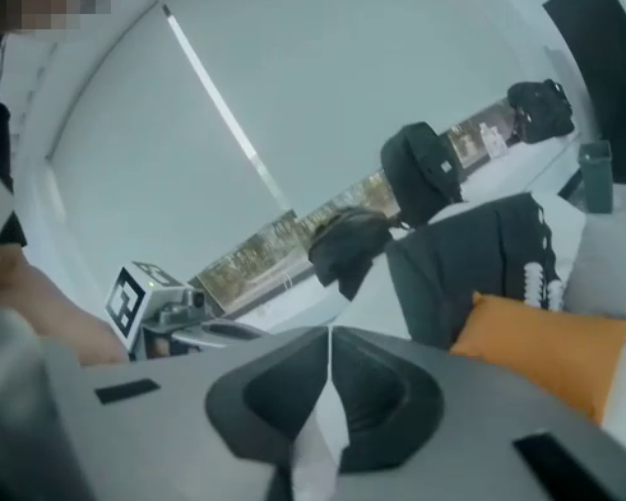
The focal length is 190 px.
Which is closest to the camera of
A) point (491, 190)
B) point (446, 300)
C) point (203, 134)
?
point (446, 300)

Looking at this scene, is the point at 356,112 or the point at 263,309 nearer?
the point at 356,112

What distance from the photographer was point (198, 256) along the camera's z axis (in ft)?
3.179

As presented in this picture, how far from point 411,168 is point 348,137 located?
1.076ft

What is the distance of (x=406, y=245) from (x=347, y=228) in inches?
10.64

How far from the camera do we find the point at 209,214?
901 mm

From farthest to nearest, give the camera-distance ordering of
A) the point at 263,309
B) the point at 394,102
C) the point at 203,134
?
the point at 263,309 > the point at 203,134 > the point at 394,102

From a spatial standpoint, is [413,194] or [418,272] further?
[413,194]

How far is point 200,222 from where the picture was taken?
0.915 metres

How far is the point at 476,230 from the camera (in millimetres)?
420

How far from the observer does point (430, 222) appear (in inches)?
20.37

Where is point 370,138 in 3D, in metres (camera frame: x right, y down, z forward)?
(0.252, -0.500, 0.753)

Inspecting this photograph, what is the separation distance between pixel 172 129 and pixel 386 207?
1185 mm

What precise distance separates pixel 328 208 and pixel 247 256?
556 mm

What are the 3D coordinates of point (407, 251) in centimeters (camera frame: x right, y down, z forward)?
(26.8, 0.7, 51.5)

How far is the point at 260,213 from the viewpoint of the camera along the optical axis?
88.3 centimetres

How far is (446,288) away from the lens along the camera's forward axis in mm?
454

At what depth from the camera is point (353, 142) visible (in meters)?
0.764

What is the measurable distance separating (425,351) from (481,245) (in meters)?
0.530

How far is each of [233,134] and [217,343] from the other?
924 millimetres

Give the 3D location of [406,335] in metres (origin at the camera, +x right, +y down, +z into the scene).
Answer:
(0.260, 0.249, 0.499)

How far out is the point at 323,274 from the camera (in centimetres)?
77.2
